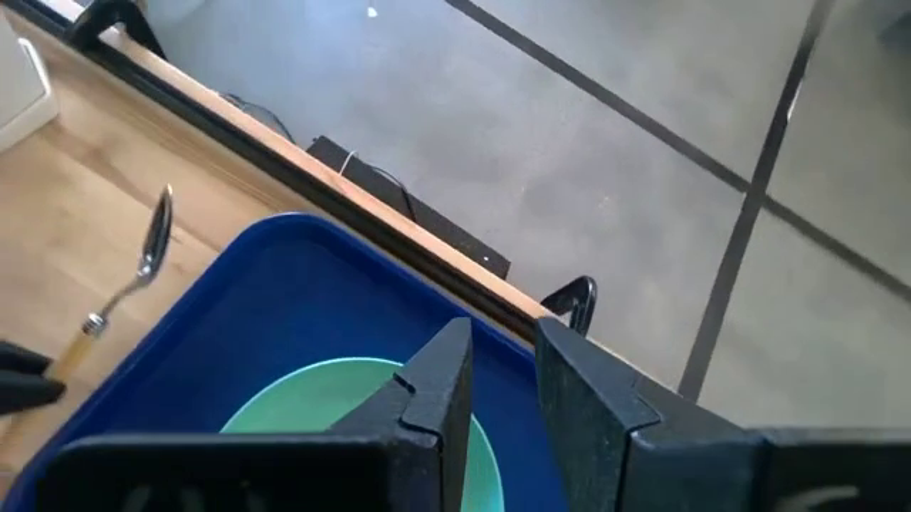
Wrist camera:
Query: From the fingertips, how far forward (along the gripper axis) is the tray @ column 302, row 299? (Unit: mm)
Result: ~313 mm
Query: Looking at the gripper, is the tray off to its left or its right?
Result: left
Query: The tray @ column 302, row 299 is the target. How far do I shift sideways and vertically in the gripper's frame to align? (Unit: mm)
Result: left 169 mm; down 142 mm
